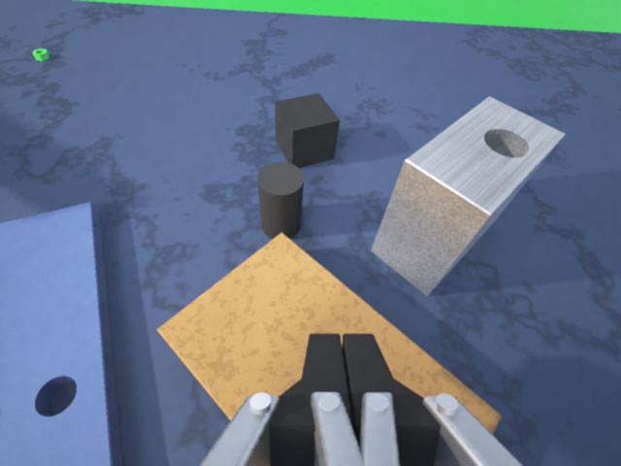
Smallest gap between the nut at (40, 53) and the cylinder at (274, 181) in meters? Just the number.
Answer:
0.254
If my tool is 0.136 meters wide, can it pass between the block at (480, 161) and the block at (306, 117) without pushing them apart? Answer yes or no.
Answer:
No.
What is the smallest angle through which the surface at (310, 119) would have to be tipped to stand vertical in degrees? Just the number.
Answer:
90
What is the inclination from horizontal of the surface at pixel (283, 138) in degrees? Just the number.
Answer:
90
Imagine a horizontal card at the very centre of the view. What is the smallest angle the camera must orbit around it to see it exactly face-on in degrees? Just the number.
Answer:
36
